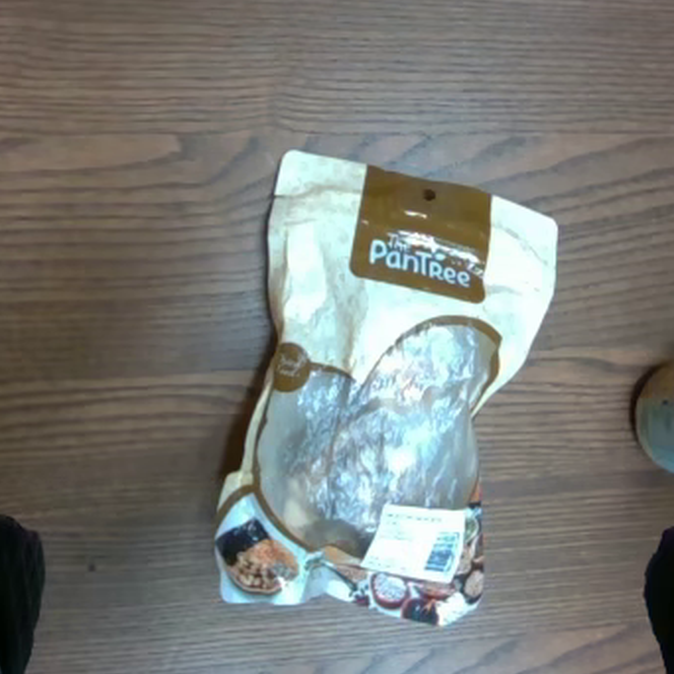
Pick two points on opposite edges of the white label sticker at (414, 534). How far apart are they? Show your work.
Real size ≈ 3.4 cm
Edge pixels: (408, 576), (418, 509)
Apparent size = √((418 − 408)² + (576 − 509)²) = 68 px
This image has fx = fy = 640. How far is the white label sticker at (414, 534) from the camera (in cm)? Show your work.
Distance = focal length × real size ÷ apparent size = 640 × 3.4 ÷ 68 = 32.0 cm
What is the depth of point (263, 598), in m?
0.307
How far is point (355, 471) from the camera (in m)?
0.303
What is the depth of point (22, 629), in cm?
10.0
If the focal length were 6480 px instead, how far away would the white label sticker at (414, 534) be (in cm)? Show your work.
Distance = focal length × real size ÷ apparent size = 6480 × 3.4 ÷ 68 = 324.0 cm
